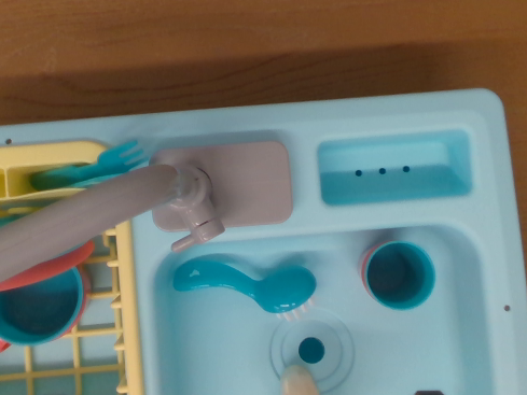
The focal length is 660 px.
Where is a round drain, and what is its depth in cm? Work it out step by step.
Position in the image: (314, 341)
Edges: (275, 333), (353, 362)
Size in the image = √((353 − 275)² + (362 − 333)²) = 83 px
Physical size ≈ 5.7 cm
Distance from the camera = focal length × physical size / size in the image = 660 × 5.7 / 83 = 45.3 cm
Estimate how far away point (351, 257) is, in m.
0.461
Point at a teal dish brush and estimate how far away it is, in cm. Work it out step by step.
Position in the image: (282, 293)
Edges: (185, 263), (311, 297)
Size in the image = √((311 − 185)² + (297 − 263)²) = 131 px
Physical size ≈ 9.1 cm
Distance from the camera = focal length × physical size / size in the image = 660 × 9.1 / 131 = 45.8 cm
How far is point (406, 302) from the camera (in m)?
0.401
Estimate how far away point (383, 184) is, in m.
0.445
